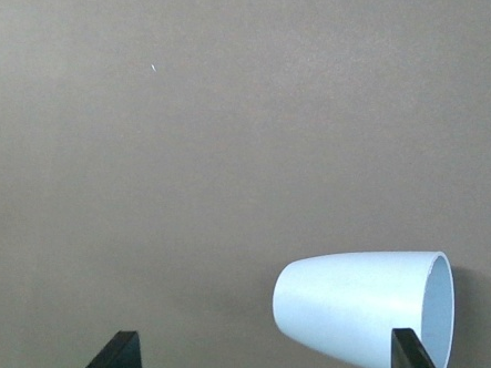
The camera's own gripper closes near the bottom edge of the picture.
Input: Given the gripper's current pointing direction, how far ahead of the fingertips is the cup at <339, 304>? Use inches.
Output: 3.7 inches
Input: Left/right offset of the cup at <339, 304> with respect to the end effector? Use inches.
Output: right by 1.5 inches
